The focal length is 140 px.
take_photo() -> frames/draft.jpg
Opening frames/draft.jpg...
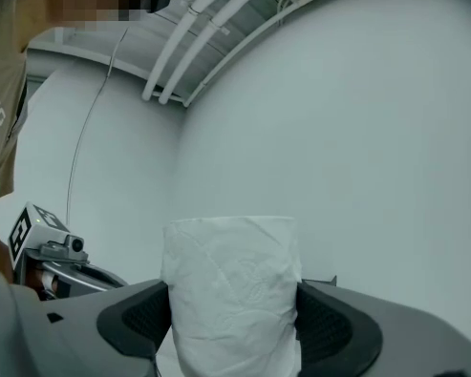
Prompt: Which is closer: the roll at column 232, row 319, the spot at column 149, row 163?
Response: The roll at column 232, row 319

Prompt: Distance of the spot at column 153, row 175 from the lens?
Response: Roughly 1149mm

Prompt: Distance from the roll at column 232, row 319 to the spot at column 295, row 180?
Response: Roughly 403mm

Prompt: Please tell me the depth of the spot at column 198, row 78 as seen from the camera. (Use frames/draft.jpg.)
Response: Roughly 1423mm

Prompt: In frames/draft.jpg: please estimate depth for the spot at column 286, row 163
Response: Roughly 442mm

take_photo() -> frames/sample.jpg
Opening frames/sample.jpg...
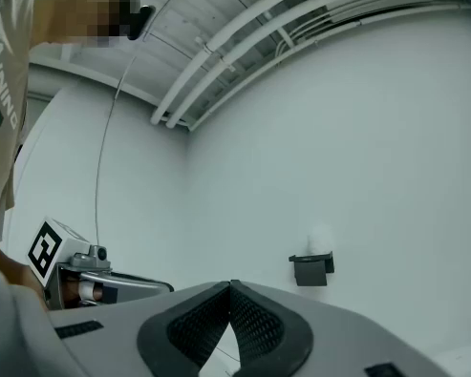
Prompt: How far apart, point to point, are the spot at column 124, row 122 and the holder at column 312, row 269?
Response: Roughly 1900mm

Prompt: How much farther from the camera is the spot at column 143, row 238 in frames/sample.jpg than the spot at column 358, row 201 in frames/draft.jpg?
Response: 725mm

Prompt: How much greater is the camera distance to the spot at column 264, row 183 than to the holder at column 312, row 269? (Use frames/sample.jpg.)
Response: Roughly 384mm

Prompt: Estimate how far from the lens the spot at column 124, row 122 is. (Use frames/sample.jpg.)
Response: Roughly 1217mm

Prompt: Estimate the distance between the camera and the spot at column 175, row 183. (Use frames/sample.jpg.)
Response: Roughly 1408mm

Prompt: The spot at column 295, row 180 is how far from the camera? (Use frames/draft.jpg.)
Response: Roughly 403mm

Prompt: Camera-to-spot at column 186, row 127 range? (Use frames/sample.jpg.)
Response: Roughly 1839mm

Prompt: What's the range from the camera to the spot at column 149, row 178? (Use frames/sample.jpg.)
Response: Roughly 1225mm

